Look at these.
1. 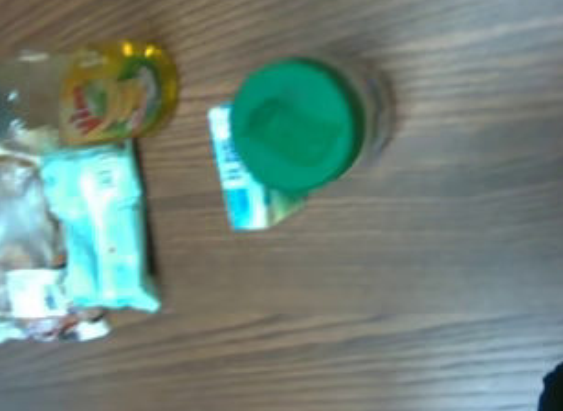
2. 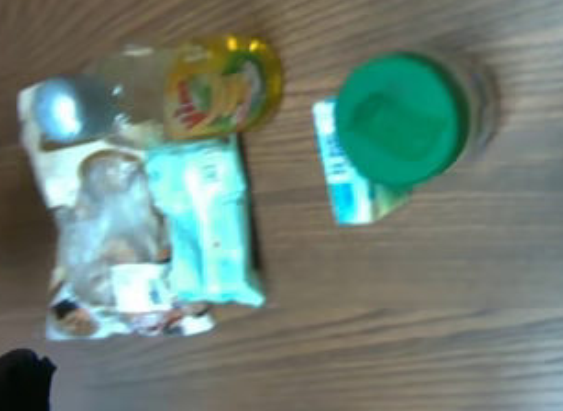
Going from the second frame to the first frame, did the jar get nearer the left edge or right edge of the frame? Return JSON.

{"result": "left edge"}

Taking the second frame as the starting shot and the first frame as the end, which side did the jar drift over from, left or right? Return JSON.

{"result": "right"}

